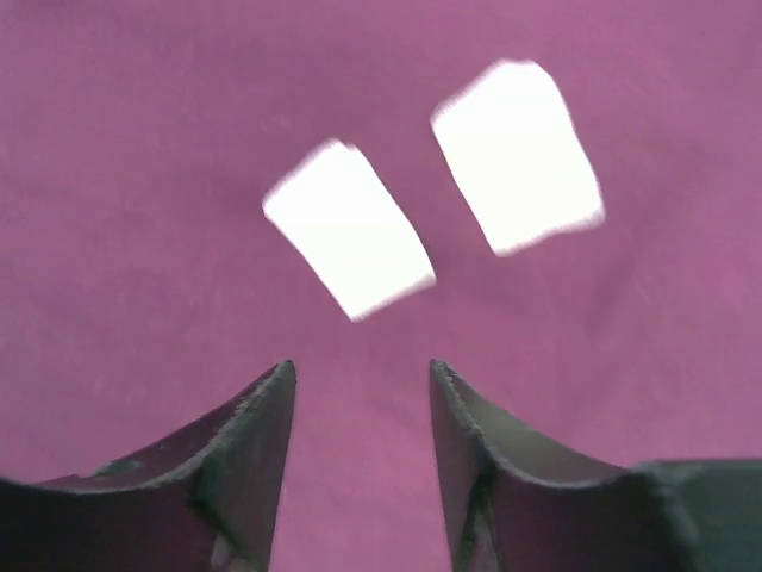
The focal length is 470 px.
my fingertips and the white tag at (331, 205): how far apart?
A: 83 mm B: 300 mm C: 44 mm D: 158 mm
A: 83 mm
